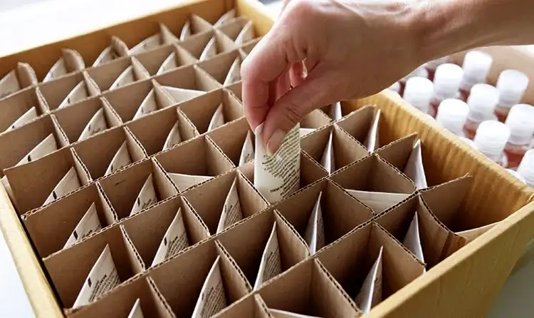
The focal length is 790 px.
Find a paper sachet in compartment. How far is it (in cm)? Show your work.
Pixel: (278, 166)
Edges: (271, 202), (297, 124)
Apparent span = sqrt((297 - 271)**2 + (202 - 124)**2) = 82 px
Physical span ~ 5.2 cm
Depth = focal length * physical span / apparent span = 790 * 5.2 / 82 = 50.1 cm
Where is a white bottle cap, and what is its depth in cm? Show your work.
Pixel: (475, 68)
Edges: (464, 90), (483, 52)
Apparent span = sqrt((483 - 464)**2 + (90 - 52)**2) = 42 px
Physical span ~ 3.5 cm
Depth = focal length * physical span / apparent span = 790 * 3.5 / 42 = 65.8 cm
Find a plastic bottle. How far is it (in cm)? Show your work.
Pixel: (480, 107)
Edges: (468, 137), (489, 85)
Apparent span = sqrt((489 - 468)**2 + (137 - 85)**2) = 56 px
Physical span ~ 4.4 cm
Depth = focal length * physical span / apparent span = 790 * 4.4 / 56 = 62.1 cm
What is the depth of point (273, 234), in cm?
48.9
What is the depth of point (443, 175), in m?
0.552
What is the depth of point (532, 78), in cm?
64.3
